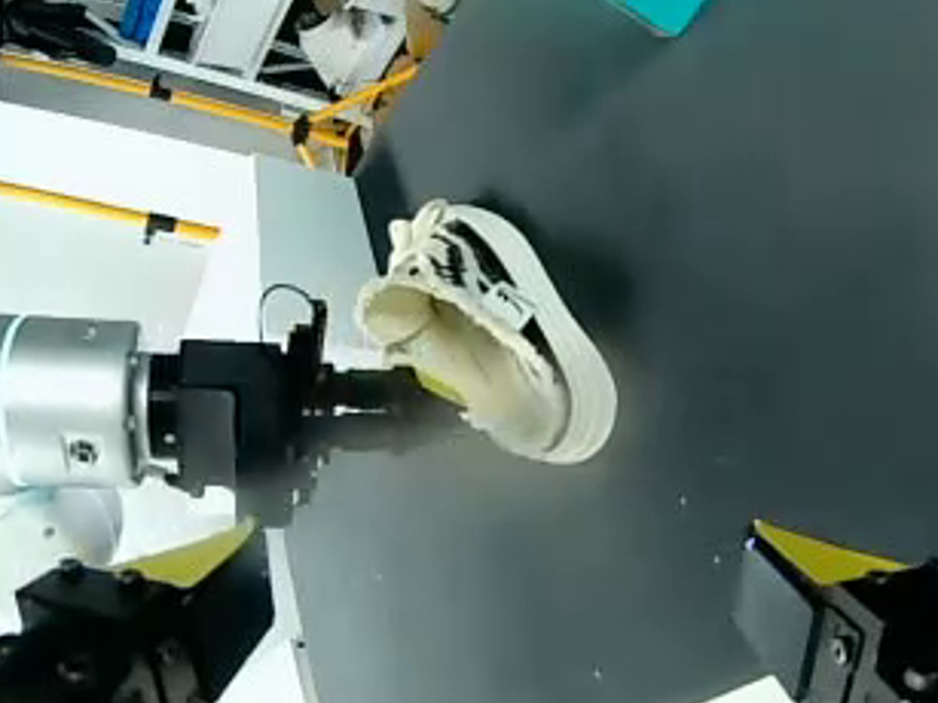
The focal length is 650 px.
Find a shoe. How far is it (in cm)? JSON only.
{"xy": [465, 310], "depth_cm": 39.5}
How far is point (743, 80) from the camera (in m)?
0.357
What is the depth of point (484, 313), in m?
0.390
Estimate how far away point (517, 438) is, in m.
0.396
